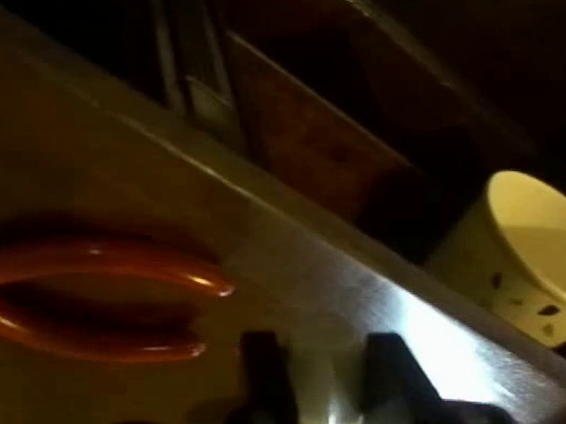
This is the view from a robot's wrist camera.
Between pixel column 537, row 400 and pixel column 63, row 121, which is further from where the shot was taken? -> pixel column 537, row 400
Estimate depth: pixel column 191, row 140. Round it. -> 22 centimetres
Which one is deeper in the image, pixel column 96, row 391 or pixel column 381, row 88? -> pixel column 381, row 88
